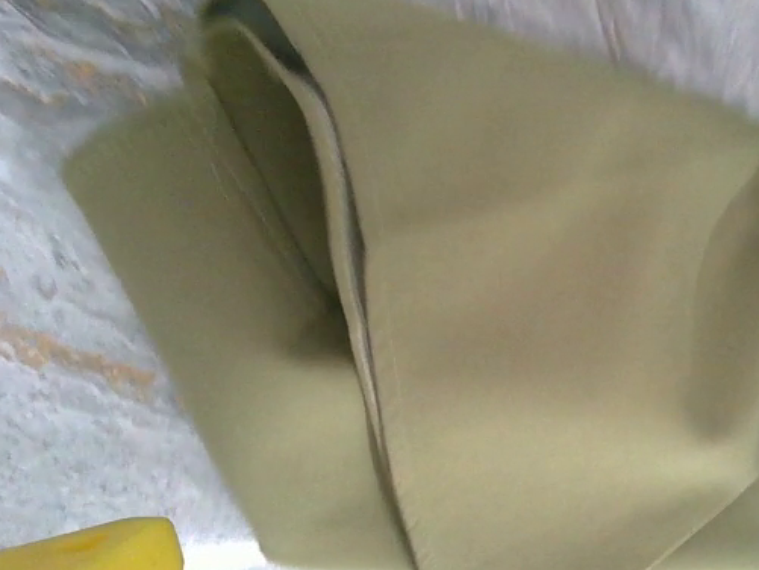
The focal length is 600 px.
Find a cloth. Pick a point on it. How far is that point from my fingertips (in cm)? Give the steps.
Where the fingertips would meet: at (476, 552), depth: about 9.3 cm
Cloth: at (523, 328), depth: about 22.1 cm
Ahead = object depth - fingertip depth = 22.1 - 9.3 = 12.8 cm
Right of the fingertips: about 1.9 cm
Down from the fingertips: about -3.5 cm
Distance = sqrt(ahead^2 + right^2 + down^2) = sqrt(12.8^2 + 1.9^2 + (-3.5)^2) = 13.4 cm
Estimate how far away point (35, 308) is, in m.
0.169
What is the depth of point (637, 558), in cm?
26.1
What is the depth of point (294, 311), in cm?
19.1
